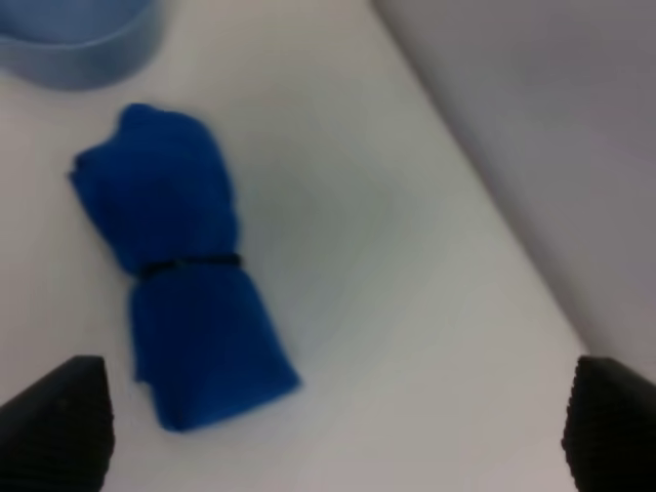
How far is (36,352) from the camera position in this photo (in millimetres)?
301

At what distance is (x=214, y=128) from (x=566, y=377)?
0.823ft

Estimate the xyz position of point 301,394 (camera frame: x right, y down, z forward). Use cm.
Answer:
(-1.2, 7.5, 32.1)

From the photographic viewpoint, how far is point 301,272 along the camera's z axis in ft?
1.128

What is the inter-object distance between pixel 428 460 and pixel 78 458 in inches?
9.98

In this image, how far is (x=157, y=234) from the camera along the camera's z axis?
0.296 m

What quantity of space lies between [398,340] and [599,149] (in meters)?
0.146

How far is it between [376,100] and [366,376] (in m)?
0.176

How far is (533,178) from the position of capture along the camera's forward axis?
37.8 cm

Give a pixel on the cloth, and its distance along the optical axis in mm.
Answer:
[179, 318], 279 mm

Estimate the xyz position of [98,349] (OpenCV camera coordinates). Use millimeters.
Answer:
(-112, 49, 306)

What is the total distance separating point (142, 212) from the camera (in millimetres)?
298

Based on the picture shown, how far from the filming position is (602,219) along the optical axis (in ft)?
1.127

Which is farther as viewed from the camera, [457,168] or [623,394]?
[457,168]

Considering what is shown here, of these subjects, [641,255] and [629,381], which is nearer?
[629,381]

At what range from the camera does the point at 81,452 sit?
0.347 ft

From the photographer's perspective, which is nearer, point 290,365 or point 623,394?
point 623,394

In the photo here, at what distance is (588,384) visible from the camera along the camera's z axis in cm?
11.2
